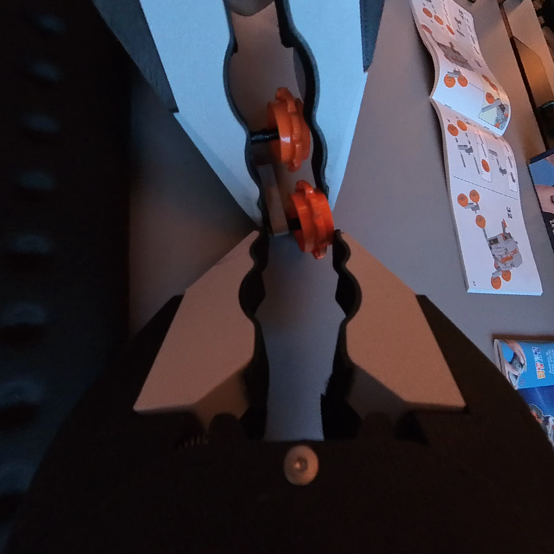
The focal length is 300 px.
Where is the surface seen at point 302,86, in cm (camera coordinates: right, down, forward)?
(1.4, -9.7, 14.2)

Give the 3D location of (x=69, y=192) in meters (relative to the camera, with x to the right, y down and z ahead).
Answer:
(-0.069, -0.030, 0.107)

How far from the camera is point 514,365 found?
0.219m

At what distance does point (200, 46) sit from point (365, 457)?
12.3 cm

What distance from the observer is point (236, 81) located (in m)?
0.168

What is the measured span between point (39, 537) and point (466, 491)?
6.7 centimetres

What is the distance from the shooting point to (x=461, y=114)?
0.273 metres

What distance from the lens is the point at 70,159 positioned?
0.109 metres

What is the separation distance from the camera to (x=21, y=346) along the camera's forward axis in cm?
9.4

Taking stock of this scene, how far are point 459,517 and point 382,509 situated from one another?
0.011 metres

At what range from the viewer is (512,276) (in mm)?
252

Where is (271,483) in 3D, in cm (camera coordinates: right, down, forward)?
(0.0, 3.3, 5.1)

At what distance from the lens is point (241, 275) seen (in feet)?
0.340

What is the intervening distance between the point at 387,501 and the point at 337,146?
11.8 centimetres

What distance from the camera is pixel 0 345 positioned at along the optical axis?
0.304 feet

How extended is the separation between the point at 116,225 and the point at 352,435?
5.78 inches

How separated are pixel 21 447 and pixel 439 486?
0.341ft

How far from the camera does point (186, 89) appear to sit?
0.103m
